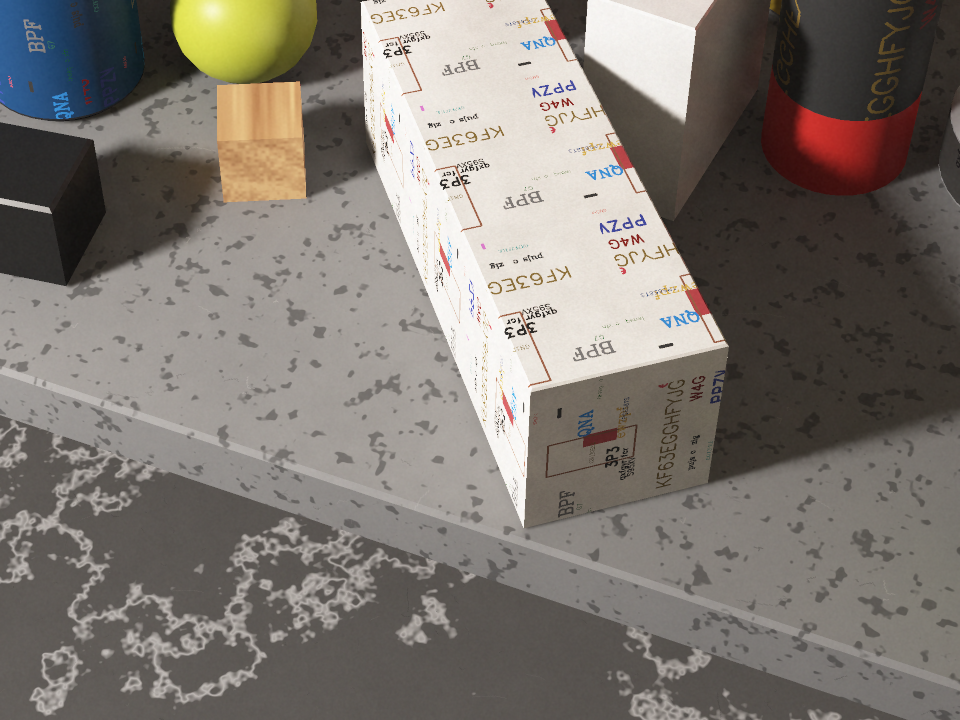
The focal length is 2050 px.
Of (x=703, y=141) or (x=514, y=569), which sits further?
(x=703, y=141)

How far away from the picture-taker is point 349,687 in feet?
5.693

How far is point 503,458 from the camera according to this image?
718 millimetres

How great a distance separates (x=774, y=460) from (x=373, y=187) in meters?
0.203

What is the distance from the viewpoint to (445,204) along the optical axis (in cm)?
71.9

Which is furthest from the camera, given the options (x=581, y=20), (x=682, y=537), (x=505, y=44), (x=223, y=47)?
(x=581, y=20)

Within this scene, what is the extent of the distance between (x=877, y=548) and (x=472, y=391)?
154 millimetres

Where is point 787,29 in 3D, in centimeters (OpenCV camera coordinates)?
(11.8, -12.7, 78.7)

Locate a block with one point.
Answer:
(261, 141)

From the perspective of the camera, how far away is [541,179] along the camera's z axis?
721 millimetres

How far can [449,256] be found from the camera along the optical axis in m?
0.731

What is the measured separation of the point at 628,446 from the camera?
69.5cm

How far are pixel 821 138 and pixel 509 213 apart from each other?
160 millimetres

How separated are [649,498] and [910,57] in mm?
201

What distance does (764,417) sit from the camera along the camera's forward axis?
747mm

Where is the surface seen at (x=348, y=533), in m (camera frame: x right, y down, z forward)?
(-0.118, 0.156, 1.842)

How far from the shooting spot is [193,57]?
0.842 meters

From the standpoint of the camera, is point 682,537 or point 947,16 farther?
point 947,16
